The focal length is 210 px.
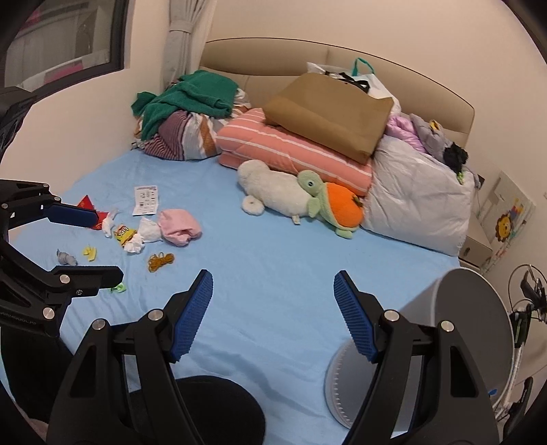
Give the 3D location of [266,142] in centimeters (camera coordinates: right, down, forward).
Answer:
(-2.5, -27.5, 71.2)

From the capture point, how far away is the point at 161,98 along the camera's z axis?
782 mm

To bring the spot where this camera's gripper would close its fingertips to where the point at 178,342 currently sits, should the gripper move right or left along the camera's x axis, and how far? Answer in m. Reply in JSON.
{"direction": "left", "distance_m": 0.038}

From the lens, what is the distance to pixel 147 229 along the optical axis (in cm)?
51.1

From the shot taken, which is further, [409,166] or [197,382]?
[409,166]

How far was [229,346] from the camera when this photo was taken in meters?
0.354

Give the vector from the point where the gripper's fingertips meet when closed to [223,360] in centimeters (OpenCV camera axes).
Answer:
(-9.6, 22.9, 19.9)

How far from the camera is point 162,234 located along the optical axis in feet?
1.684

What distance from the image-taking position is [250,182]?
680mm

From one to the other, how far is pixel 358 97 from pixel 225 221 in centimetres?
67.2

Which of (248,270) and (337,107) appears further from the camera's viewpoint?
(337,107)

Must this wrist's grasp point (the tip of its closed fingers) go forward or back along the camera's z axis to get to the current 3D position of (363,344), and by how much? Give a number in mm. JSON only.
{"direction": "back", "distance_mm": 56}

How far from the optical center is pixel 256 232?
0.602 m

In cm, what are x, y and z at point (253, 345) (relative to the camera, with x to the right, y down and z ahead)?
(-3.8, 24.8, 36.4)

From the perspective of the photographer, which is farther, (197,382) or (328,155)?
(328,155)

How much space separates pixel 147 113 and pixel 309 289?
1011 mm

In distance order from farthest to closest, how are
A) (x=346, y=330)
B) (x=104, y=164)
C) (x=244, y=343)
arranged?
(x=104, y=164) → (x=346, y=330) → (x=244, y=343)

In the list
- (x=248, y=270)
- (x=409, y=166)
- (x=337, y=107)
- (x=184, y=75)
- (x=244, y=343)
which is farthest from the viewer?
(x=184, y=75)

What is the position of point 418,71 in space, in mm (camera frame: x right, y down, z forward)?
(756, -778, 687)

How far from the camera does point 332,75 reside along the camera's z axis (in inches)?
31.56

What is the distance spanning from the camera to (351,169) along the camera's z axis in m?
0.649

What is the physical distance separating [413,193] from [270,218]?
471mm

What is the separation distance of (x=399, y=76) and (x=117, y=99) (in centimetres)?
144.7

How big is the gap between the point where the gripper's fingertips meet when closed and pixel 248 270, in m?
0.388

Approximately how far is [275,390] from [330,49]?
4.401ft

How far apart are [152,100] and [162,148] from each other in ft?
1.358

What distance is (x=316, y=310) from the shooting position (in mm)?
441
